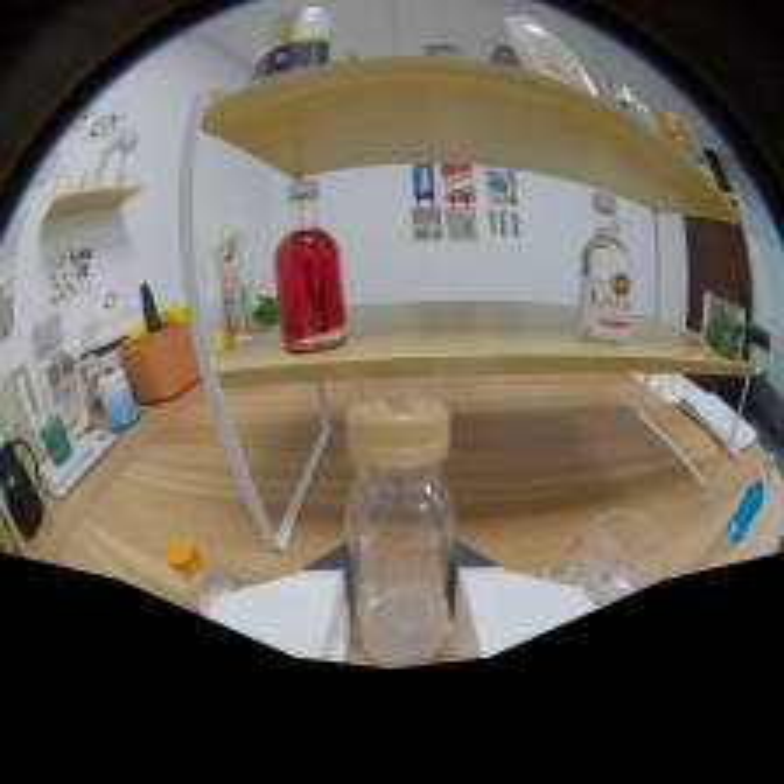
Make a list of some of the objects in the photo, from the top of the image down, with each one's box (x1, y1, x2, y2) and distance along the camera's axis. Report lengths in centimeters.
1. red liquor bottle: [276, 178, 346, 354], 14.6 cm
2. clear liquor bottle: [578, 192, 634, 346], 13.4 cm
3. orange basket: [119, 322, 200, 402], 49.0 cm
4. bottle with orange cap: [164, 539, 242, 612], 11.0 cm

